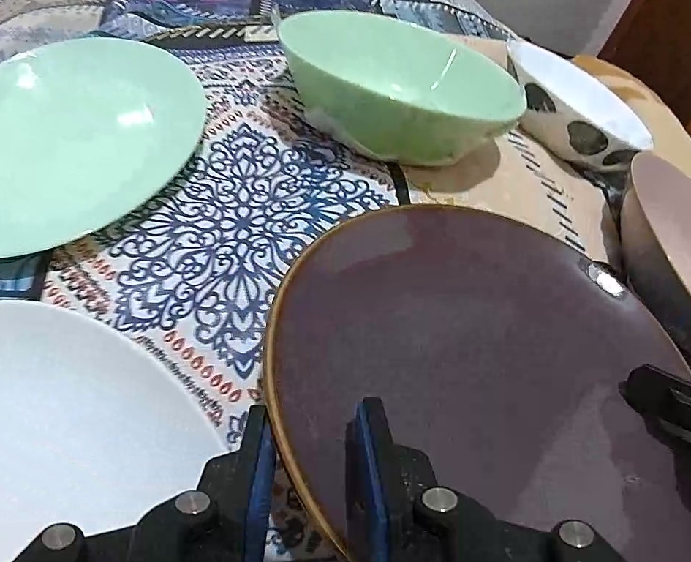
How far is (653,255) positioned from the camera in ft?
0.663

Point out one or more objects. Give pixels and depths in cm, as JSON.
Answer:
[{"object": "purple plate", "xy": [472, 364], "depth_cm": 15.8}, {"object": "green bowl", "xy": [406, 86], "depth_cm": 27.7}, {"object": "patterned patchwork cloth", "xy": [216, 211], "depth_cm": 20.3}, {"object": "white plate", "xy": [4, 459], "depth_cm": 11.7}, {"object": "green plate", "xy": [55, 145], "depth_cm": 20.4}, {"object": "white spotted bowl", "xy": [575, 112], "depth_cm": 26.3}]

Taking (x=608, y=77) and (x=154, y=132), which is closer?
(x=154, y=132)

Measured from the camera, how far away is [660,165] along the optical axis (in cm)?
25.9

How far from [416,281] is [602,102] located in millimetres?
322

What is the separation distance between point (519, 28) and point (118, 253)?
2.196 metres

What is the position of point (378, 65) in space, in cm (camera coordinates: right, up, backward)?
(2.3, 14.3, -27.4)

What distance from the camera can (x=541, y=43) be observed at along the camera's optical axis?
1881 mm

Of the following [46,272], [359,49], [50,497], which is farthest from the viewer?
[359,49]

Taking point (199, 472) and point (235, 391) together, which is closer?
point (199, 472)

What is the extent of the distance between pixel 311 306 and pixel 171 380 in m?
0.054

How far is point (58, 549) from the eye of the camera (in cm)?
5.5

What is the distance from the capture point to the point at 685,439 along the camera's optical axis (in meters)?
0.143

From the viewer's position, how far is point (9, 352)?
0.132m

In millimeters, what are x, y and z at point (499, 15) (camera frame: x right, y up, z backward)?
(707, 1196, -1689)

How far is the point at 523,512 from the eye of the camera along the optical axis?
12.7 cm

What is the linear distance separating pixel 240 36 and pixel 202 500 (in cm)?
31.4

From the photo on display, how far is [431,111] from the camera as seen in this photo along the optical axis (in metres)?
0.187
